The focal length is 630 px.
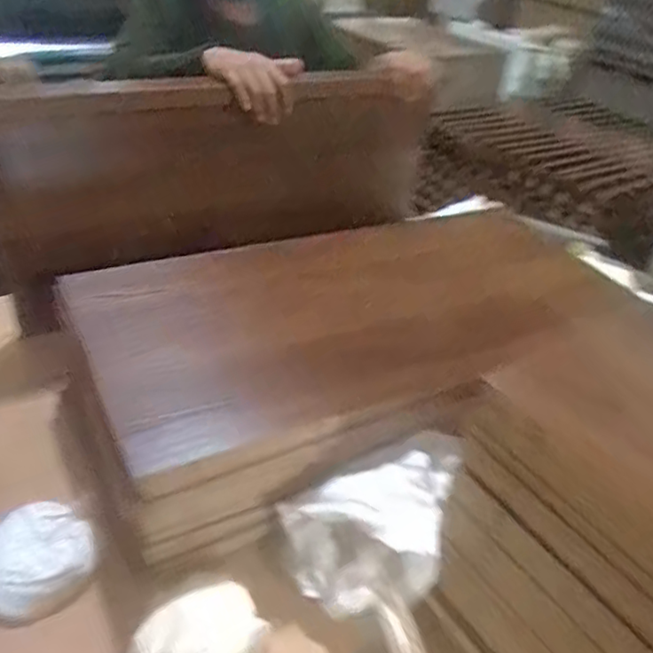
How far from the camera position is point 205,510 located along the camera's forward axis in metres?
0.63

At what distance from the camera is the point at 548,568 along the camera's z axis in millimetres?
465

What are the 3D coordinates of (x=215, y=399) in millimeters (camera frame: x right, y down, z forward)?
(-110, 72, 624)

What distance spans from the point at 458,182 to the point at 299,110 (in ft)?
6.80

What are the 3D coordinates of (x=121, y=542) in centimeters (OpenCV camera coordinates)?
(-19.7, 20.7, 60.3)

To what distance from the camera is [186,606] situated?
55.5 cm

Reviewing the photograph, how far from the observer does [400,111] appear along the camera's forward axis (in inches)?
39.95

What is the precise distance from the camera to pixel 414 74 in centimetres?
97.6

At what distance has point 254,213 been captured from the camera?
106.9 cm

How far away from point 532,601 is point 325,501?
8.06 inches

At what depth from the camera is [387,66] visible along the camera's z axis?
3.080ft

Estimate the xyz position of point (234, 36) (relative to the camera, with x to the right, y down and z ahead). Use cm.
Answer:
(-17.7, -55.8, 121.3)

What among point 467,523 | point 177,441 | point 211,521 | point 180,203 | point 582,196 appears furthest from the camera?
point 582,196

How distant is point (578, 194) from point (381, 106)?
192.7 centimetres

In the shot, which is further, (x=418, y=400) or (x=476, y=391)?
(x=418, y=400)

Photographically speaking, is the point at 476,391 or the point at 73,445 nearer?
the point at 476,391

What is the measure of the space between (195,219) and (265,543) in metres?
0.58

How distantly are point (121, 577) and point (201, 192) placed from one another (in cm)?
61.1

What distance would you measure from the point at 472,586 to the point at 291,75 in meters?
0.71

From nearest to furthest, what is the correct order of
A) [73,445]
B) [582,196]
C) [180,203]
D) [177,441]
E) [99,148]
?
1. [177,441]
2. [73,445]
3. [99,148]
4. [180,203]
5. [582,196]

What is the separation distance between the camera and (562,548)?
45.1cm

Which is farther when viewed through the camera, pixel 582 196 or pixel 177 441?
pixel 582 196

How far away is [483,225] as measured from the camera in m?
1.00
